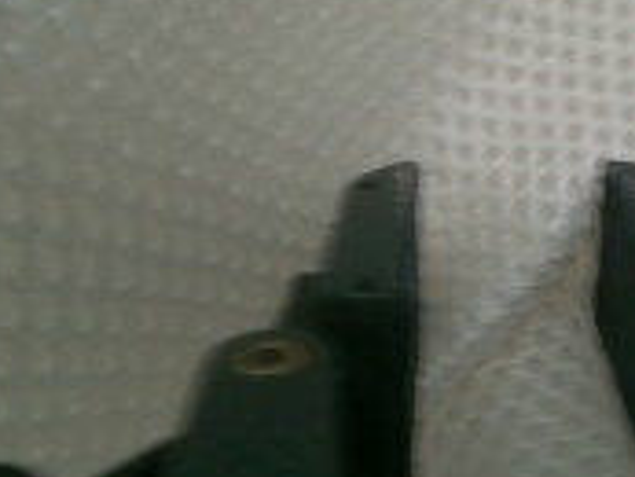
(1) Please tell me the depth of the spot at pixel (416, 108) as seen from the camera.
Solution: 0.152 m
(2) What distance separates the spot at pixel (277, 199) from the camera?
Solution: 0.145 m
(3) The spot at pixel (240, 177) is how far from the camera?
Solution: 0.142 m
